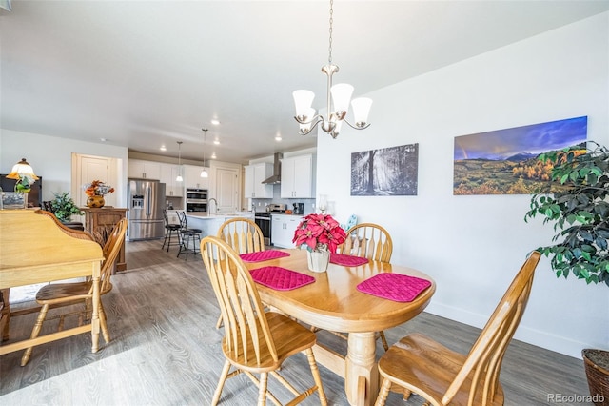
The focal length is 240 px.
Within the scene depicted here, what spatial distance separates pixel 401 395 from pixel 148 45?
3.39m

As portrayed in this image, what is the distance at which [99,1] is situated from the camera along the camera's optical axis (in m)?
1.75

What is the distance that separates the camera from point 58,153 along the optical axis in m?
5.49

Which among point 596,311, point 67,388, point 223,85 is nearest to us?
point 67,388

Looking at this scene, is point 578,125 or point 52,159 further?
point 52,159

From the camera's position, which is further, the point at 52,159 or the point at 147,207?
the point at 147,207

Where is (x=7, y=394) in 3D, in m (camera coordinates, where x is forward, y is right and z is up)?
(1.42, -1.72, -1.10)

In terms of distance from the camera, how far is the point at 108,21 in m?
1.95

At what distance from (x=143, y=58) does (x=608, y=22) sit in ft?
12.8

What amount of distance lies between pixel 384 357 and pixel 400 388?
30cm

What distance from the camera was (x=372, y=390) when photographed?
3.99ft

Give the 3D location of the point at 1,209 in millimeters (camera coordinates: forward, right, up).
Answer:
(1544, -1912, -39)

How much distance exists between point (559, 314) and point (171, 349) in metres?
3.06

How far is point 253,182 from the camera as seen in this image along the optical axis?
7406 mm

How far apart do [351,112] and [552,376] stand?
3.09 meters

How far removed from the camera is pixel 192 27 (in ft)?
6.57

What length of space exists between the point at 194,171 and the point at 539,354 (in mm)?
7980

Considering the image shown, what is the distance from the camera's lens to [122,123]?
4.49 meters

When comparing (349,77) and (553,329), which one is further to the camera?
(349,77)

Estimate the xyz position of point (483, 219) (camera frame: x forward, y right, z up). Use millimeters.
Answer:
(2283, 1673, -155)

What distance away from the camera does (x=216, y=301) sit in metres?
2.78

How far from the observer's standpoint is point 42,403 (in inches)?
53.7

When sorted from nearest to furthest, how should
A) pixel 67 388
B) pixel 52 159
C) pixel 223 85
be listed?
pixel 67 388
pixel 223 85
pixel 52 159
